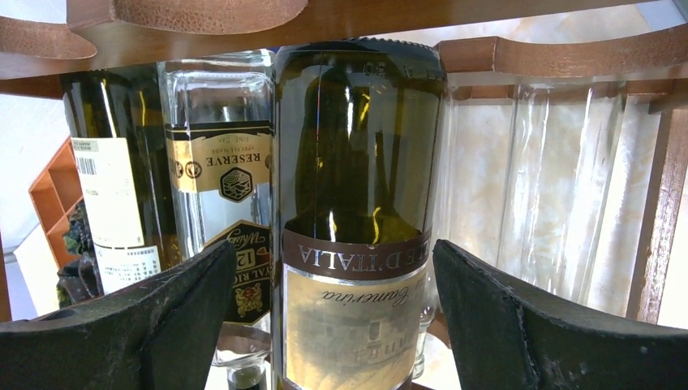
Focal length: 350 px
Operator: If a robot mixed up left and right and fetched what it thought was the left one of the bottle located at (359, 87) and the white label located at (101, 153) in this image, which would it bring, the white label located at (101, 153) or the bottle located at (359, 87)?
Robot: the bottle
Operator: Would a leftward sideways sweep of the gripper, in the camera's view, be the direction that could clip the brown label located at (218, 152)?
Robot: yes
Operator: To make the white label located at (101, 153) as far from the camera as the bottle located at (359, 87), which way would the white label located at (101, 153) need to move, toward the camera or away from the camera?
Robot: toward the camera
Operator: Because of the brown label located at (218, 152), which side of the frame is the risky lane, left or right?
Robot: left
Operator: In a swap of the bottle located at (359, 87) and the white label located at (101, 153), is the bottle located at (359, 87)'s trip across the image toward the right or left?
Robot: left
